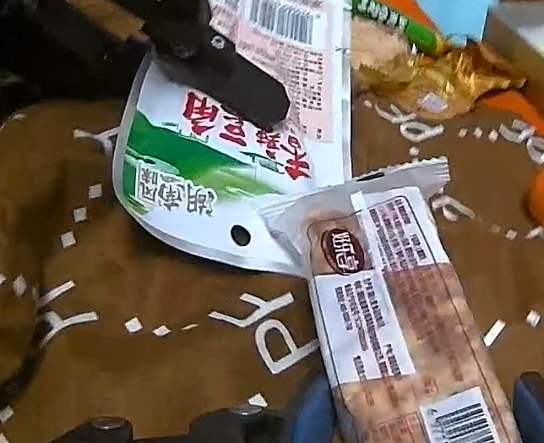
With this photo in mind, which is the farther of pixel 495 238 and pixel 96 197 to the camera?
pixel 495 238

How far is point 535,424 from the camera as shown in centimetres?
9.9

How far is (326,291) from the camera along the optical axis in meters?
0.149

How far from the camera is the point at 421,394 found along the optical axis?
0.126m

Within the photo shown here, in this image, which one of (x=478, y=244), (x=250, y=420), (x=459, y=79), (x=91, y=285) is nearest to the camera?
(x=250, y=420)

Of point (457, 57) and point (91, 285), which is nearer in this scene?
point (91, 285)

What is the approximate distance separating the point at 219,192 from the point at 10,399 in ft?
0.291

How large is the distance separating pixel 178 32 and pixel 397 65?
17.9 centimetres

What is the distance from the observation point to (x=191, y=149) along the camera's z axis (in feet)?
0.652

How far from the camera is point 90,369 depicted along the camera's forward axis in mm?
159

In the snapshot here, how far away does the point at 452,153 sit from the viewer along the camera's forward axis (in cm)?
28.7

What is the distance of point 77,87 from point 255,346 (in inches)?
4.55

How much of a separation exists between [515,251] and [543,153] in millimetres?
98

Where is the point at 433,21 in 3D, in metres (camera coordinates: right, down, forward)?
(0.107, -0.139, 0.412)

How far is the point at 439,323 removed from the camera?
13.5 centimetres

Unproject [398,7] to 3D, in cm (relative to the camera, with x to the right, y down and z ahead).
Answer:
(8.0, -14.4, 40.3)

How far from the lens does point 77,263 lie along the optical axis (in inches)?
7.25

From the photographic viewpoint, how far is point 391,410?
125 millimetres

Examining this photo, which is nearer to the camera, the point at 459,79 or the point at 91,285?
the point at 91,285

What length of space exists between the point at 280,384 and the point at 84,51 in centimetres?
12.9

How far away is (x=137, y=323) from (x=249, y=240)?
4.4 centimetres

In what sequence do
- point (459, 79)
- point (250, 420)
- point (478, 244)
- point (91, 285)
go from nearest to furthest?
point (250, 420)
point (91, 285)
point (478, 244)
point (459, 79)

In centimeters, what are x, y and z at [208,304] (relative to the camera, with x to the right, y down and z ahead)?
(-1.9, 2.4, 18.7)
